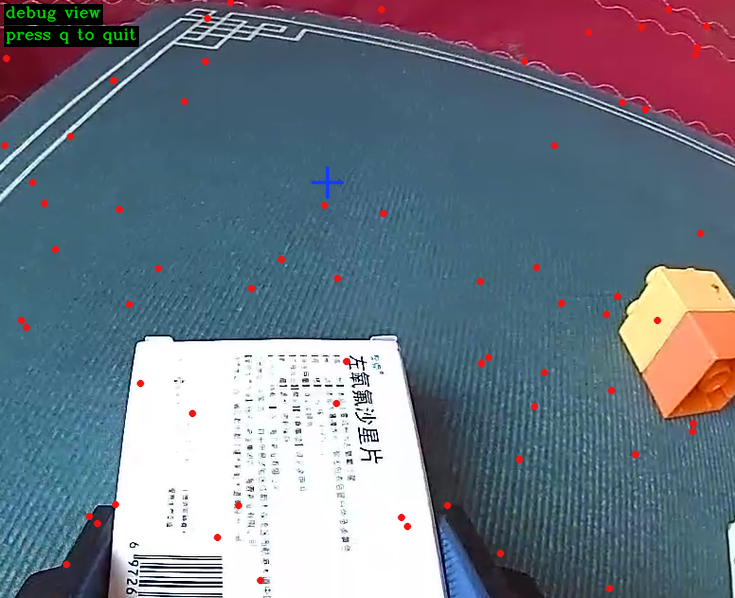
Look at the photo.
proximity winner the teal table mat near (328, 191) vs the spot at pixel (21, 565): The spot at pixel (21, 565)
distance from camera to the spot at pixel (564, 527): 14.0 centimeters
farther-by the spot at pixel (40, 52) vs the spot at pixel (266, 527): 34.7 centimeters
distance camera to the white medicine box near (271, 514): 10.4 centimeters
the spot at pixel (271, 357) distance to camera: 13.1 centimeters
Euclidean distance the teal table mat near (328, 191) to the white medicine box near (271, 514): 14.5 centimeters
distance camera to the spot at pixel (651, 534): 14.3 centimeters
